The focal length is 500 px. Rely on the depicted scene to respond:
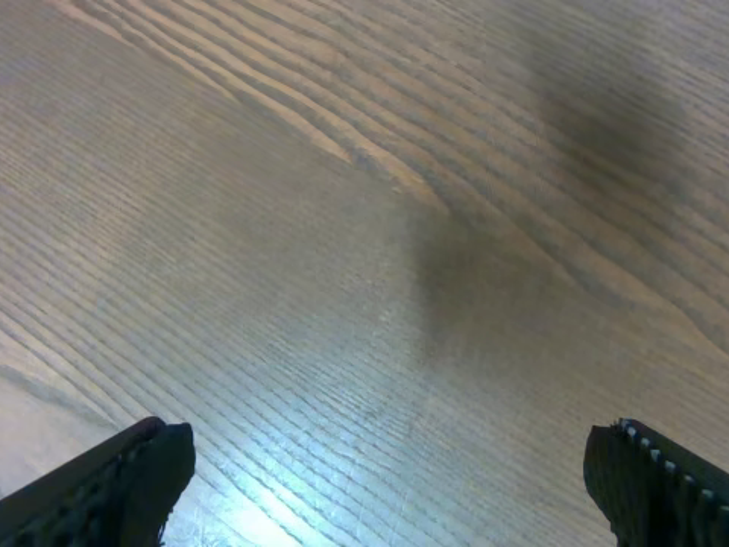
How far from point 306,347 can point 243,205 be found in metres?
0.09

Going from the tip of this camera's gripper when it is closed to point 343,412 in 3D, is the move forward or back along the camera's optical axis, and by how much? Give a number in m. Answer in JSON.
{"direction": "forward", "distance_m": 0.156}

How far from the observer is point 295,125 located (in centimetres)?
27.9

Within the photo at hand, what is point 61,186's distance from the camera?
0.29 metres

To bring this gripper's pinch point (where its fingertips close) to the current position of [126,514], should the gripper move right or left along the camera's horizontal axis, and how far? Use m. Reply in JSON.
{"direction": "left", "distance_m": 0.043}

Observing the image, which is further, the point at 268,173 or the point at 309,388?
the point at 268,173

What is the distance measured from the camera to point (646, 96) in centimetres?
25.9

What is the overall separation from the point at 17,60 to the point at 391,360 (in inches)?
11.22

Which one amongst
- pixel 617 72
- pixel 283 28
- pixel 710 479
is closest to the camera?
pixel 710 479

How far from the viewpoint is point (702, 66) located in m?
0.26

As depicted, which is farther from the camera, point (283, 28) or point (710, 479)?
point (283, 28)

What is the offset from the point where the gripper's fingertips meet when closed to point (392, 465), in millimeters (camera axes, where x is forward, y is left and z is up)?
(149, -10, -62)

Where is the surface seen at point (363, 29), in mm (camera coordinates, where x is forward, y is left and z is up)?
(283, 0, 140)

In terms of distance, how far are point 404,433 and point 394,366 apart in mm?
33

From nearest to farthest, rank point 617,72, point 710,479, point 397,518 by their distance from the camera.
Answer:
point 710,479
point 397,518
point 617,72

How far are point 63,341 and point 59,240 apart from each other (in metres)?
0.06

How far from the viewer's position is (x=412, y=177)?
266 millimetres

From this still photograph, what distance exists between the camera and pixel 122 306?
273 millimetres

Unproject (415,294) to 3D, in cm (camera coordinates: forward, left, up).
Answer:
(25.6, -2.7, -1.1)

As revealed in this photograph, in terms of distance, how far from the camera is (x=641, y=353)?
239 millimetres

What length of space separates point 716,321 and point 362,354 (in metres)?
0.18

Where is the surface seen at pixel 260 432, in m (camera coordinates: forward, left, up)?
(0.255, 0.053, -0.081)

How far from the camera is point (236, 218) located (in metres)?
0.27

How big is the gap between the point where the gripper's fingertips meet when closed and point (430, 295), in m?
0.17

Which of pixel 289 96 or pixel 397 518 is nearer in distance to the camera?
pixel 397 518

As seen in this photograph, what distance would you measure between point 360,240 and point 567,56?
154mm

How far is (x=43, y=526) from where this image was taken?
0.06m
